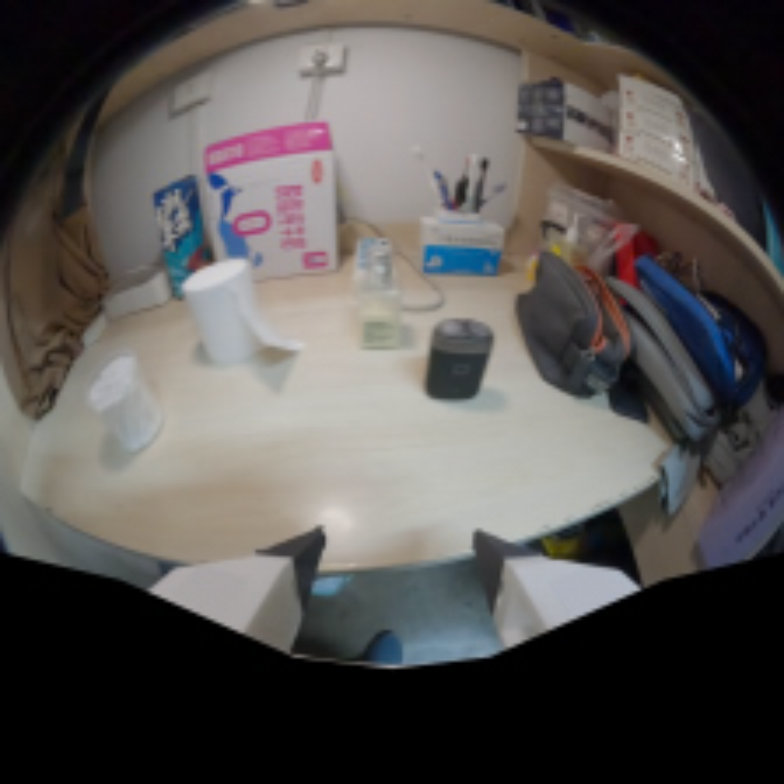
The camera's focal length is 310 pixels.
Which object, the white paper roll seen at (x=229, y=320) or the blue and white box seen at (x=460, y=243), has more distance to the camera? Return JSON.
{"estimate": "blue and white box"}
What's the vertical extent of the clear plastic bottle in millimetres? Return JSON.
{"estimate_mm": 110}
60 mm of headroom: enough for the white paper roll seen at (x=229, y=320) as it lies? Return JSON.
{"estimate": false}
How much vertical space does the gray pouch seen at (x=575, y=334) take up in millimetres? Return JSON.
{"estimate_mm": 110}
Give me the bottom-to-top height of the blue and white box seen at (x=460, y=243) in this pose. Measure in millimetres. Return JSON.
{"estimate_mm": 98}
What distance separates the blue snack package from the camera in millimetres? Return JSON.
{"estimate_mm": 336}
